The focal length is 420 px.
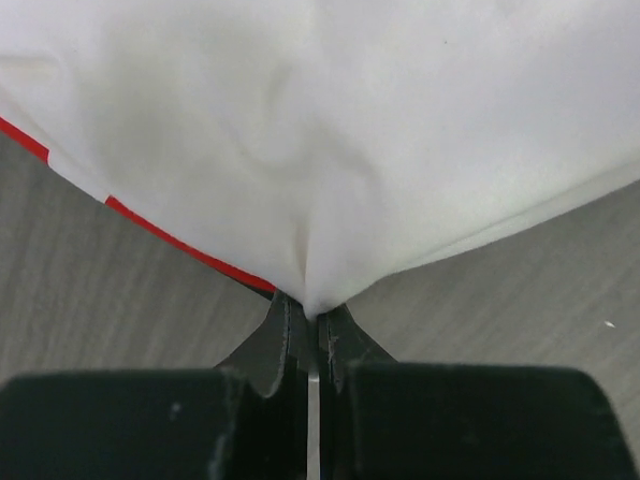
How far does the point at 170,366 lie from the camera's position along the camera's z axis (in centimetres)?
17.6

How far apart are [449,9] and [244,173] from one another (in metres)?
0.074

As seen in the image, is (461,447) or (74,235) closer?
(461,447)

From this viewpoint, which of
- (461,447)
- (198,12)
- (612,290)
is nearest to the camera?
(461,447)

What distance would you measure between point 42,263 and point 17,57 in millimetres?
73

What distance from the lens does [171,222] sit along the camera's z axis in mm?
140

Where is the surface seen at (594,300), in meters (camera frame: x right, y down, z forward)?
(0.097, 0.021, 0.147)

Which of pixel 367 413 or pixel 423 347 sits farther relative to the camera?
pixel 423 347

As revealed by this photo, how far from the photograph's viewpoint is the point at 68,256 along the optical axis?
15.5 cm

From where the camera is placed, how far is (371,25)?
0.114 meters

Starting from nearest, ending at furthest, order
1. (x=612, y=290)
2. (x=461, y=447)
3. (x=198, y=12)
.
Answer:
(x=461, y=447) < (x=198, y=12) < (x=612, y=290)

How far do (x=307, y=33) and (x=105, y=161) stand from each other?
0.073 m

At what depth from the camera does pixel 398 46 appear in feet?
0.380

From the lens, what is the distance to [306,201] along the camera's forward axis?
134mm

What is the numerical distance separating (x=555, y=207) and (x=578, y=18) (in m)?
0.053

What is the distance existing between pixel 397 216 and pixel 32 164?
0.399ft

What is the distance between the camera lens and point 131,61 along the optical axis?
12.1cm

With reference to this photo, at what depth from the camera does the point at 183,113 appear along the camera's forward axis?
12.6 centimetres

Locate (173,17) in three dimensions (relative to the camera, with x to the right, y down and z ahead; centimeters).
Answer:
(-4.0, -6.1, 11.6)

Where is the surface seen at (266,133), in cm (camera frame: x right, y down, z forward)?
(-1.6, -3.2, 12.7)

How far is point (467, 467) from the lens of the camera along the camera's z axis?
0.030 meters

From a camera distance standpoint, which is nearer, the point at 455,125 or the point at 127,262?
the point at 455,125

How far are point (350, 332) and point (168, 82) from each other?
0.089 metres
